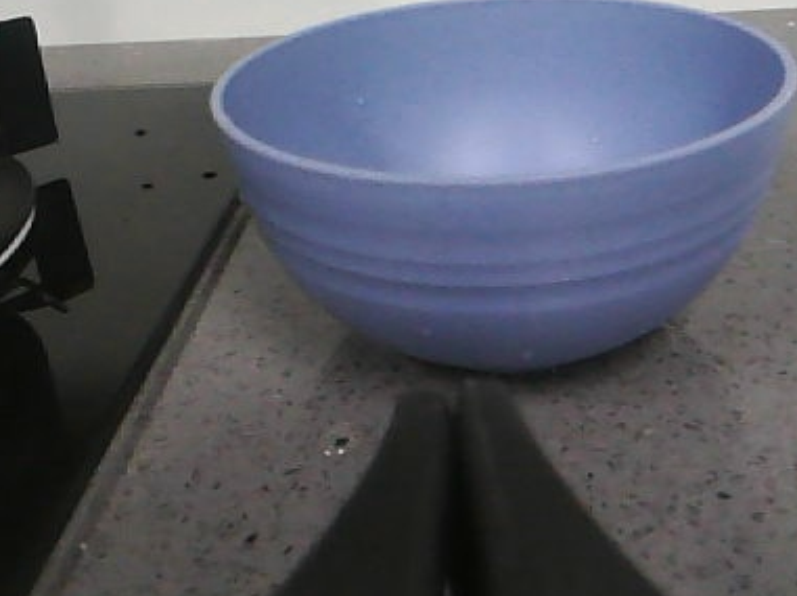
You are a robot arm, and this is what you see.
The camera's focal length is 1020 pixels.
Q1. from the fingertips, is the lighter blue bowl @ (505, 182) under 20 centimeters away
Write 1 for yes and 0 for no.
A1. 1

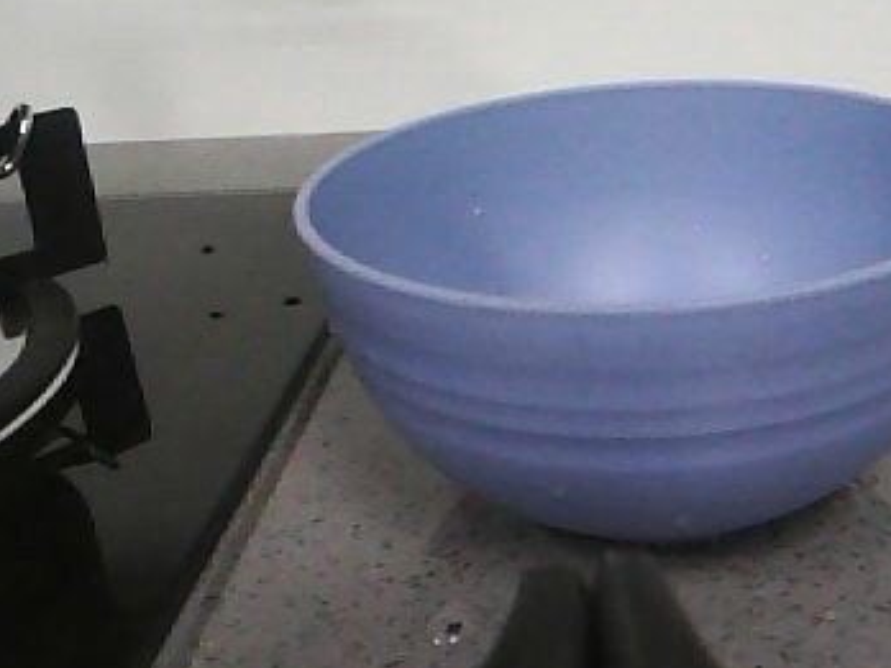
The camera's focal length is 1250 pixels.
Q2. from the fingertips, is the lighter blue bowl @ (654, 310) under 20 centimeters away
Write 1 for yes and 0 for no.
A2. 1

